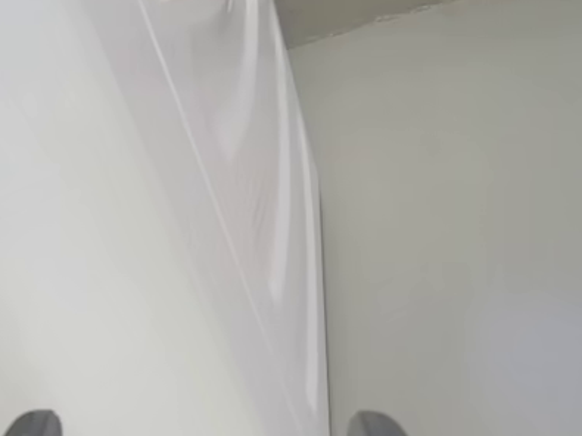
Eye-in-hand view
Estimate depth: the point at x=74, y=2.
Approx. 17.5 centimeters
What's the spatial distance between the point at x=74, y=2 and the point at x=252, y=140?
Approx. 19.3 centimeters
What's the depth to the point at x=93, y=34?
Approx. 18.2 centimeters
